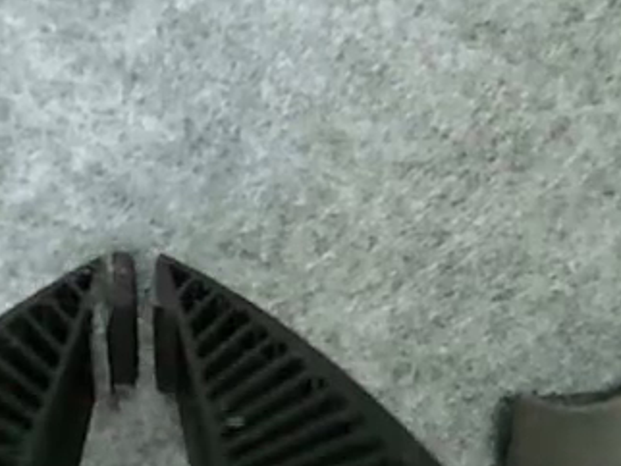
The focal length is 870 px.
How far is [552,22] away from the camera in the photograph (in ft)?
0.42

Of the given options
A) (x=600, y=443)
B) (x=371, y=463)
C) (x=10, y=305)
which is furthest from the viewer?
(x=600, y=443)

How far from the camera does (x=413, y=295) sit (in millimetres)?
132

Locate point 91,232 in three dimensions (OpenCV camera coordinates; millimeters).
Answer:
(-29, 0, 114)

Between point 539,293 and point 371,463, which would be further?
point 539,293

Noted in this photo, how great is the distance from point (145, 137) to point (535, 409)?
70 mm

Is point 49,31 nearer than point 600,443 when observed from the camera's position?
Yes

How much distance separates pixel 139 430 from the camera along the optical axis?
0.12 meters

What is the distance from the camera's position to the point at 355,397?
0.10 m

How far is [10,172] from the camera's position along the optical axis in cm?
10.9

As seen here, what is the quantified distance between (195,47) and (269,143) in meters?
0.02

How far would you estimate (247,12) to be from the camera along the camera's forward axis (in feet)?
0.37

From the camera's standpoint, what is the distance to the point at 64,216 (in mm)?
113

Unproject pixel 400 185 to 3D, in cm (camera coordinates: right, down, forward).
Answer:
(1.2, -0.7, 12.7)

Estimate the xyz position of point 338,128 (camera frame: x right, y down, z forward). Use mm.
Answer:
(4, -14, 122)

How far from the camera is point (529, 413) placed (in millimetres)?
139

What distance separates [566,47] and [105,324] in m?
0.07

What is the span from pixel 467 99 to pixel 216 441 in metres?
0.06

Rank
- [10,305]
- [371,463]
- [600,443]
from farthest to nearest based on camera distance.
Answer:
[600,443] > [10,305] > [371,463]

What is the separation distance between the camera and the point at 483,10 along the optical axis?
12.4 cm

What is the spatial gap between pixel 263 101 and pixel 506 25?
0.04 metres

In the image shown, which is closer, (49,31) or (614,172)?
(49,31)

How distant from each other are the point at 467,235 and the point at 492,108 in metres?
0.02
